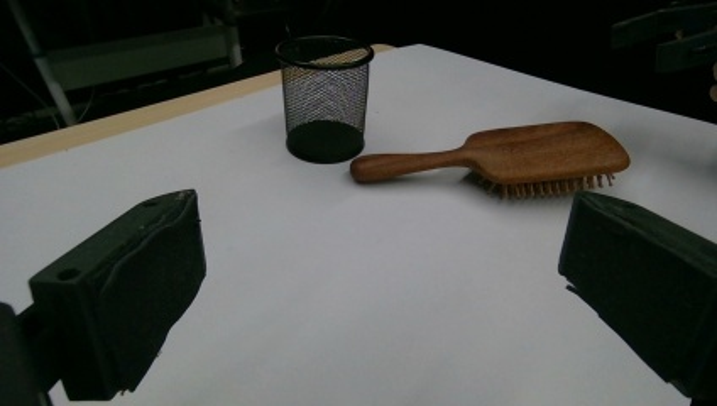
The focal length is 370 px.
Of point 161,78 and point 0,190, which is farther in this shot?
point 161,78

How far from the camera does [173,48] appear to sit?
4.871 feet

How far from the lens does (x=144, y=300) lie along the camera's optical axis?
6.8cm

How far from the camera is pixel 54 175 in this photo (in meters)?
0.331

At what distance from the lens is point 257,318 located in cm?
22.8

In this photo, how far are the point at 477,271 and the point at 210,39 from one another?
5.273ft

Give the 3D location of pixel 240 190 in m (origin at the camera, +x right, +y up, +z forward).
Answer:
(-0.105, 0.012, 0.327)

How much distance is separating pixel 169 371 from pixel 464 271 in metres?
0.196

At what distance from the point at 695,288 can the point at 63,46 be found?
1824 mm

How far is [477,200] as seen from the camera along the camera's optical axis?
0.332 m

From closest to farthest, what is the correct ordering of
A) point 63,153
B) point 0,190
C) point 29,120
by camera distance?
point 0,190 < point 63,153 < point 29,120

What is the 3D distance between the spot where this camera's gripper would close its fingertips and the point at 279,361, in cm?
14.1

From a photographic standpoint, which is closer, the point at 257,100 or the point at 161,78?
the point at 257,100

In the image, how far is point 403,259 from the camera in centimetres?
27.2

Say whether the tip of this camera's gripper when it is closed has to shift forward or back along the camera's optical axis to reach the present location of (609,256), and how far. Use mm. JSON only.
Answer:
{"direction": "back", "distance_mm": 35}

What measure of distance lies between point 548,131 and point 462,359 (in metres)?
0.233

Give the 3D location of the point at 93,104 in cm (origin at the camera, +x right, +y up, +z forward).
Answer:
(-123.3, 46.3, 169.5)

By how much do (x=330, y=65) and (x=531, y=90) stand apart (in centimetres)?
37.8

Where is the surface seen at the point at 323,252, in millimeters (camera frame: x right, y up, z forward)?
(-26, -37, 273)

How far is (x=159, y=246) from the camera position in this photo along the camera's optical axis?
72 millimetres

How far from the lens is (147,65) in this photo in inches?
58.74

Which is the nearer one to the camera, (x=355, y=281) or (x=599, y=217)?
(x=599, y=217)

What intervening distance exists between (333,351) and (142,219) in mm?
165

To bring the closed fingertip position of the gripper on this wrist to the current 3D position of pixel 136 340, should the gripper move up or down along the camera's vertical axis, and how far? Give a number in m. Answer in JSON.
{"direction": "down", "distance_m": 0.023}

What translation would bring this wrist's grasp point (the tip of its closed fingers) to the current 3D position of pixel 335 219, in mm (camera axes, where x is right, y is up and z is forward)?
(-29, -11, 191)

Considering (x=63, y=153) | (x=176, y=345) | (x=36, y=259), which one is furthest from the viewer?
(x=63, y=153)

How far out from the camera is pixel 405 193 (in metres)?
0.334
